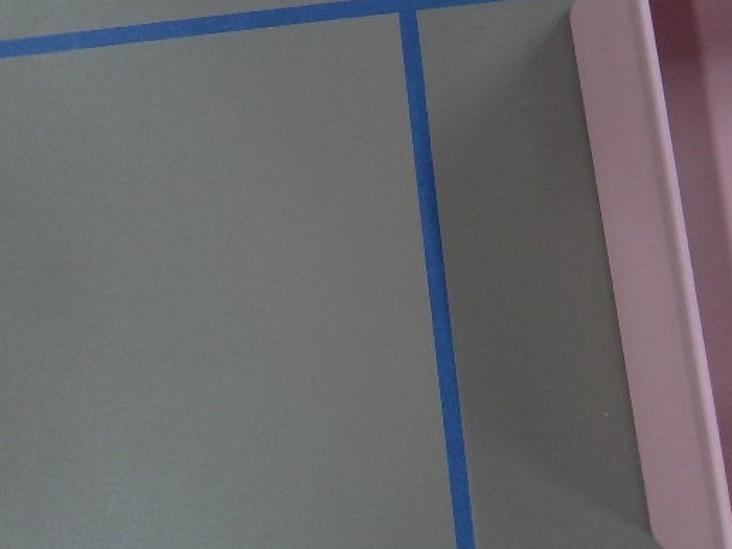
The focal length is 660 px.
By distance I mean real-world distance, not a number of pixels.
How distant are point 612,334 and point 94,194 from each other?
0.975ft

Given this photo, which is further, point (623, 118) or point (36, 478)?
point (36, 478)

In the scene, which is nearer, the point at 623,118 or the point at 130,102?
the point at 623,118

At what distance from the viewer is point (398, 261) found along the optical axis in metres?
0.365

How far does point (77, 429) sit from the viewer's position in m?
0.363

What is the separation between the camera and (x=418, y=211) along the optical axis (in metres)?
0.365

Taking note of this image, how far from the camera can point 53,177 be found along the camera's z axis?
1.187ft

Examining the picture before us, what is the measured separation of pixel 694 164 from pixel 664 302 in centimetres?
11.4

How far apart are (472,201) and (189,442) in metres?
0.206

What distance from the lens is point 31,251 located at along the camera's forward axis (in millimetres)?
362

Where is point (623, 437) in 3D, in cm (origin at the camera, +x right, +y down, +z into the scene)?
(14.0, 8.9, 36.8)

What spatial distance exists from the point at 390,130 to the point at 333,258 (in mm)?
78

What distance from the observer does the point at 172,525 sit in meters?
0.364

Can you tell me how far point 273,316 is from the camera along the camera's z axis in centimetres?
36.4

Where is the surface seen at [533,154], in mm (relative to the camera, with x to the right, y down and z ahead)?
(92, -66, 366)

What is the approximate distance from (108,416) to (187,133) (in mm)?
164

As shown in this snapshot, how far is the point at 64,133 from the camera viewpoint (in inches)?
14.25

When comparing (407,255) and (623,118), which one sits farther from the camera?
(407,255)

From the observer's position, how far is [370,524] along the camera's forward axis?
0.366 m

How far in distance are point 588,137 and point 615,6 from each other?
0.088 m

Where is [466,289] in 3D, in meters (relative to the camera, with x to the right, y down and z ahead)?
(0.055, 0.008, 0.366)
